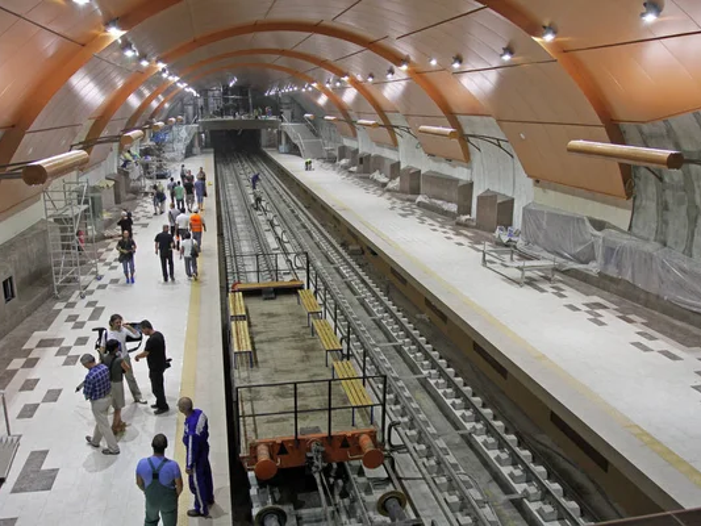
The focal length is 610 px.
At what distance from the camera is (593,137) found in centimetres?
1229

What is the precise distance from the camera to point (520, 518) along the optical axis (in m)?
7.30

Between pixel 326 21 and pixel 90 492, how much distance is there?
15285 millimetres

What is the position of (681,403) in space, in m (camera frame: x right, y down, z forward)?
(4.36, 1.84, 8.11)

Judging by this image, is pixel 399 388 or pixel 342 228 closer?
pixel 399 388

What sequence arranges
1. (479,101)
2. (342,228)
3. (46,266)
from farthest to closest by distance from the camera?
(342,228), (479,101), (46,266)

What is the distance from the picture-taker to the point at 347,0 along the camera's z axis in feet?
44.7

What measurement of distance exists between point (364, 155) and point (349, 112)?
118 inches

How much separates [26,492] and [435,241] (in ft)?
42.5

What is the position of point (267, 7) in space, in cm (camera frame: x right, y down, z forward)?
(-209, -646, 1532)

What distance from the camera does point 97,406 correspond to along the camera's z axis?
6560mm

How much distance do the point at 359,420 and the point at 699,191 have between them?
7351 millimetres

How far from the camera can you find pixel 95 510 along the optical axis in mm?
5824

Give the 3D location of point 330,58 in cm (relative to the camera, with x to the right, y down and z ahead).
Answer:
(-80, -829, 2464)

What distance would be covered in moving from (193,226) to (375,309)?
506cm

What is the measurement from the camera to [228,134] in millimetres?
64096

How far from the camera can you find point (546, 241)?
14980 mm

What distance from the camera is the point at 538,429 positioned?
936cm

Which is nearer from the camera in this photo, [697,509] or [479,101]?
[697,509]

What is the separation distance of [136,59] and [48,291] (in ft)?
21.3

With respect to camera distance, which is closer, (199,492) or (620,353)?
(199,492)

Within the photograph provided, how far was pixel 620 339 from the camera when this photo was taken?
10206 mm

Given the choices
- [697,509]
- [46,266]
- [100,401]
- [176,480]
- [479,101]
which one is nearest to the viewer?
[697,509]
